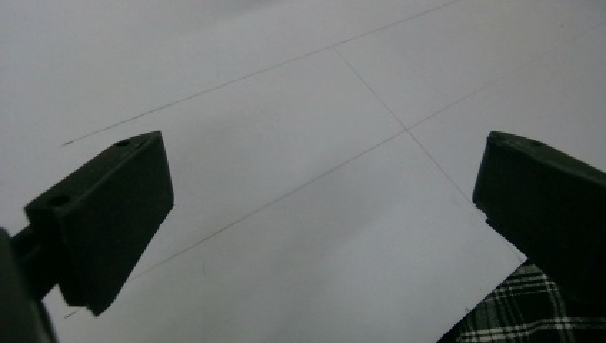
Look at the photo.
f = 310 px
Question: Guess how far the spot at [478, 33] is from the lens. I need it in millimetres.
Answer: 282 mm

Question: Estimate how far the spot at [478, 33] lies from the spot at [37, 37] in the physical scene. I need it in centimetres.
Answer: 35.4 cm

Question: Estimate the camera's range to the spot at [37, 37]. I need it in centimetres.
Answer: 21.5 cm

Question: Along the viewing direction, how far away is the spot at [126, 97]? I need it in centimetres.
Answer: 20.2 cm

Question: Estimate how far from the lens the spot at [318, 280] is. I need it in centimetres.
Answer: 16.5 cm

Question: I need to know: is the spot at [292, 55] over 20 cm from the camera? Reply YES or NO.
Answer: YES

